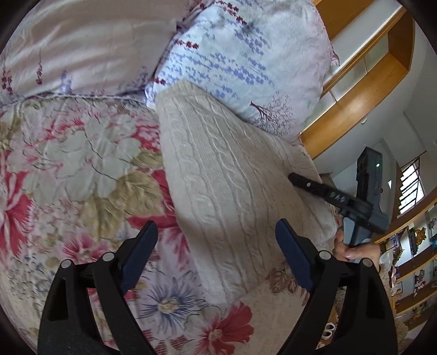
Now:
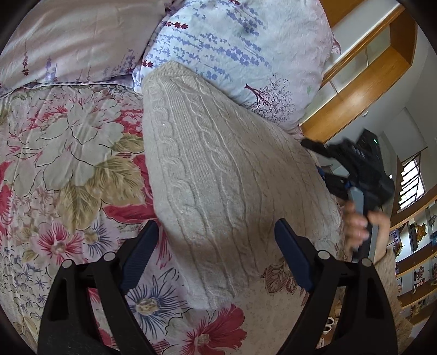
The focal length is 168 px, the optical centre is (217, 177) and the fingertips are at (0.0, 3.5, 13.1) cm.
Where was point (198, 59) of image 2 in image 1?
[208, 79]
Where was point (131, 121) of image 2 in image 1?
[147, 136]
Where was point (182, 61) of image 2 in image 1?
[193, 80]
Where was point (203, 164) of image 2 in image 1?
[222, 181]
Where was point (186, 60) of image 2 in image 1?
[197, 80]
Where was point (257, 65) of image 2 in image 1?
[261, 84]
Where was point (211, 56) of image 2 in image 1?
[220, 75]
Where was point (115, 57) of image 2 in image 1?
[130, 73]
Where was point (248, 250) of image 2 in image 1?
[257, 253]
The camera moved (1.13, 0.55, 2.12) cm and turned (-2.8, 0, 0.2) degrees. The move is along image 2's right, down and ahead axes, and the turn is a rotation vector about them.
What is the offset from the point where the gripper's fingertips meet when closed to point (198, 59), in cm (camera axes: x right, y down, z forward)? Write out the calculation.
Match in image 1: (208, 79)
Lens distortion: too large to triangulate
Depth by eye ≈ 18.0 cm
Right of the camera ≈ -2.5 cm
Down from the camera ≈ -15.5 cm
Offset = (right, down, depth) − fingertips = (-2.5, -15.5, 18.0) − (0.0, 3.5, 13.1) = (-2.5, -19.0, 4.9) cm
Between the fingers? no
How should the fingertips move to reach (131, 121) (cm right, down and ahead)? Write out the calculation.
Match in image 1: (147, 136)
Lens distortion: too large to triangulate
Depth by eye ≈ 16.3 cm
Right of the camera ≈ -9.7 cm
Down from the camera ≈ -6.4 cm
Offset = (right, down, depth) − fingertips = (-9.7, -6.4, 16.3) − (0.0, 3.5, 13.1) = (-9.7, -9.9, 3.2) cm
Between the fingers? no
